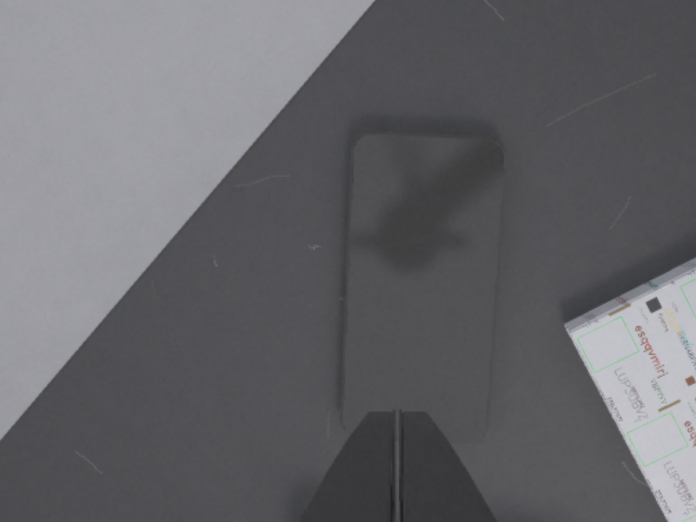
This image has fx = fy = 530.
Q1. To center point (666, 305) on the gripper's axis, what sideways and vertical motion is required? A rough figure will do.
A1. 13 centimetres right, 0 centimetres up

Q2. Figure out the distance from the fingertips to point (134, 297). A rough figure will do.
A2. 19 centimetres

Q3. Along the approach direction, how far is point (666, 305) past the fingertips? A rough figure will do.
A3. 11 centimetres

